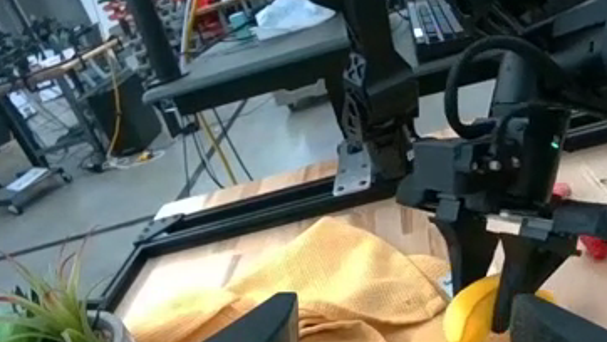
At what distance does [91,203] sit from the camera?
12.001 ft

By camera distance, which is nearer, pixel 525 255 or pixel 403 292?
pixel 525 255

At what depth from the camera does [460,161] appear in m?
0.34

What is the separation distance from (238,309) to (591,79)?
0.36 meters

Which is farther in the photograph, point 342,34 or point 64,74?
point 64,74

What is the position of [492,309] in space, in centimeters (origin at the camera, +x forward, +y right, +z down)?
(37.4, 13.7, 10.0)

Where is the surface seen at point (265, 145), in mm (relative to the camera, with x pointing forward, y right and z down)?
(3452, -224, -154)

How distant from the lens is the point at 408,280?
495 mm

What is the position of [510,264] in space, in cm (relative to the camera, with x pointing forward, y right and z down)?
(35.1, 14.0, 6.3)

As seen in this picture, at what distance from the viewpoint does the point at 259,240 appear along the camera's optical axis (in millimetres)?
700

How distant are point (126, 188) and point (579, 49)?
3.65 meters

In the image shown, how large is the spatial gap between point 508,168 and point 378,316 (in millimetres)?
177

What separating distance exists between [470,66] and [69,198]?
355.7cm

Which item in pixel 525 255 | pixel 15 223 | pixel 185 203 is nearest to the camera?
pixel 525 255

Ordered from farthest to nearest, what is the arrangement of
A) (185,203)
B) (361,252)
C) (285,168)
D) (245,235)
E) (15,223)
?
1. (15,223)
2. (285,168)
3. (185,203)
4. (245,235)
5. (361,252)

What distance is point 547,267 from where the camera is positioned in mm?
352

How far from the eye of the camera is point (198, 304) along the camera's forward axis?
51.8cm

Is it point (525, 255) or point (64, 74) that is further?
point (64, 74)

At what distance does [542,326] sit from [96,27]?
4704 millimetres

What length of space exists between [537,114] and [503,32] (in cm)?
5.8

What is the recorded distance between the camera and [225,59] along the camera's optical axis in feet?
3.62

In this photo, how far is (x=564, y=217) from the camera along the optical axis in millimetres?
314

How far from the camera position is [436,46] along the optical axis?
37.11 inches
